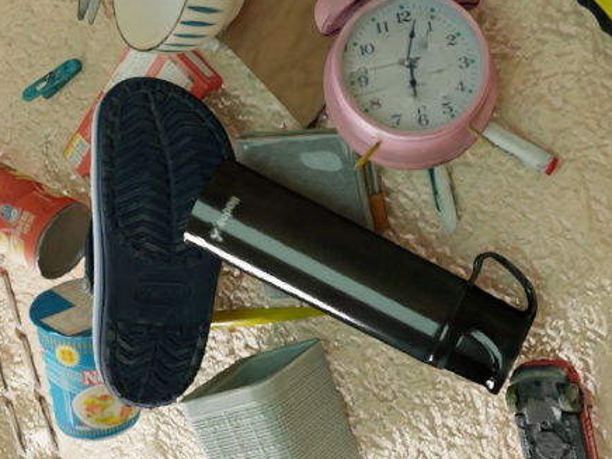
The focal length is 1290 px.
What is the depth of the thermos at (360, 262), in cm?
89.8
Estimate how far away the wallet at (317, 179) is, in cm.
94.8
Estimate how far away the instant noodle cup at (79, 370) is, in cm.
105.7
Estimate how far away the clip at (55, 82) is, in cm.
106.5
